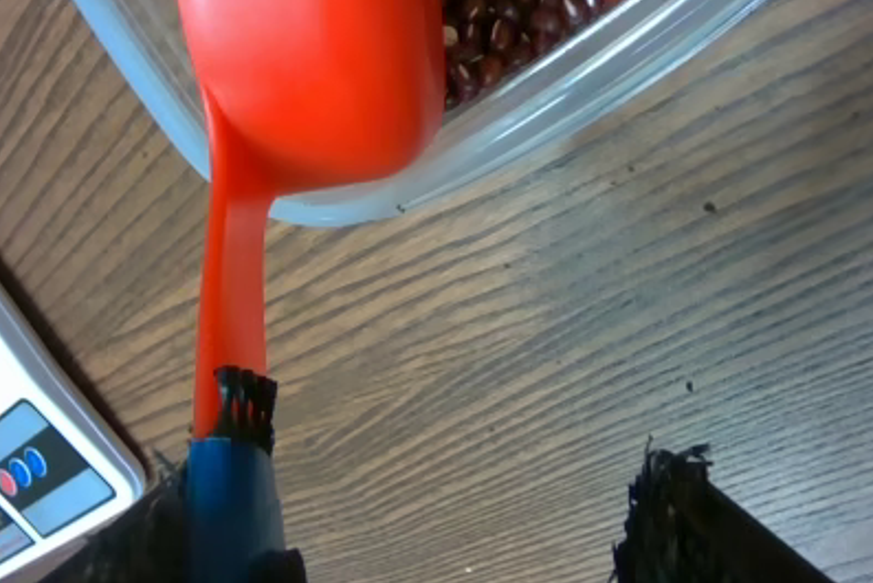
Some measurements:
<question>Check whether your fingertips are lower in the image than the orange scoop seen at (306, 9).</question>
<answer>yes</answer>
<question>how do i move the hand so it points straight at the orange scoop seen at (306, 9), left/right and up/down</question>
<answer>22 mm to the left / 56 mm up</answer>
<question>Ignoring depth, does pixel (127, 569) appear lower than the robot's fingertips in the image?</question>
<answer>yes</answer>
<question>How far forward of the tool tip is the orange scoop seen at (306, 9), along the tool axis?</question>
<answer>38 mm</answer>
